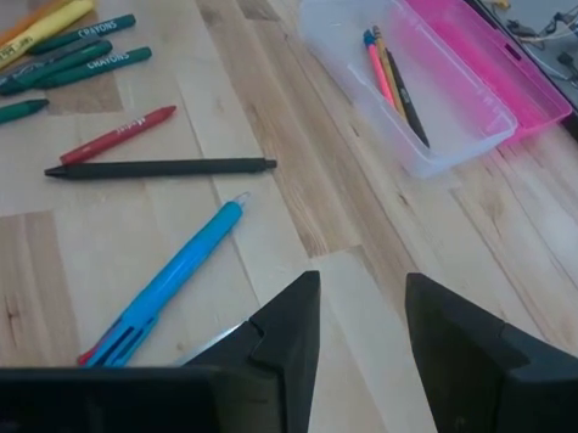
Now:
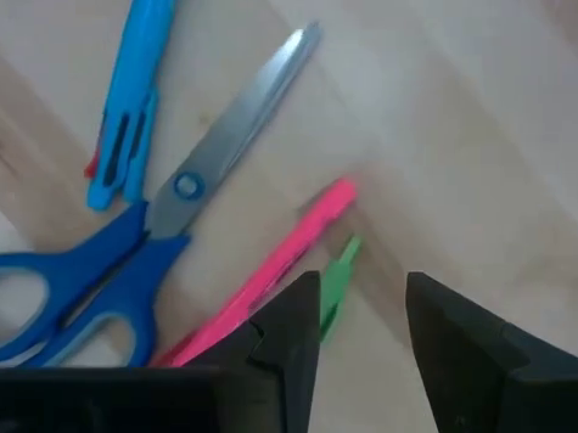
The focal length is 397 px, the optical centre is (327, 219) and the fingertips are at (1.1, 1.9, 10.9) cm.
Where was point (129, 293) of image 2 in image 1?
out of view
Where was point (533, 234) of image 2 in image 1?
out of view
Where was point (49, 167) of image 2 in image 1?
[43, 345]
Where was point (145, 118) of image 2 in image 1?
[142, 333]
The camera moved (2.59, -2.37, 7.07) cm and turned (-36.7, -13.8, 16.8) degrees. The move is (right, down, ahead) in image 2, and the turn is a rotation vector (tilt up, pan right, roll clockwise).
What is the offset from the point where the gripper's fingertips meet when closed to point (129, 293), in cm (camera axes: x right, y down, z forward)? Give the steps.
In image 1: out of view, so can't triangulate
Depth ≈ 14.7 cm
Right of the camera = (x − centre x) × depth / focal length = (129 − 327) × 14.7 / 397 = -7.3 cm
Down from the camera = (y − centre y) × depth / focal length = (293 − 219) × 14.7 / 397 = 2.7 cm
Offset = (right, down, depth) − fingertips = (-7.3, 2.7, 14.7) − (1.1, 1.9, 10.9) = (-8.4, 0.8, 3.8) cm
Between the fingers? no
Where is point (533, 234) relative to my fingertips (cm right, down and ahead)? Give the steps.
In image 1: out of view, so can't triangulate
Depth ≈ 16.0 cm
Right of the camera = (x − centre x) × depth / focal length = (533 − 327) × 16.0 / 397 = 8.3 cm
Down from the camera = (y − centre y) × depth / focal length = (234 − 219) × 16.0 / 397 = 0.6 cm
Offset = (right, down, depth) − fingertips = (8.3, 0.6, 16.0) − (1.1, 1.9, 10.9) = (7.2, -1.3, 5.1) cm
Between the fingers? no
